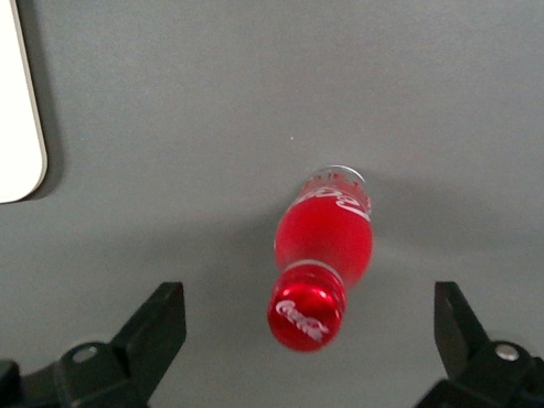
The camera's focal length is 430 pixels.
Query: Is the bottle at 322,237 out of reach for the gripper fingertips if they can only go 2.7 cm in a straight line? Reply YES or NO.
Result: YES
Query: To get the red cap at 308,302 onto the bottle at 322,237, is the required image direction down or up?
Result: Up
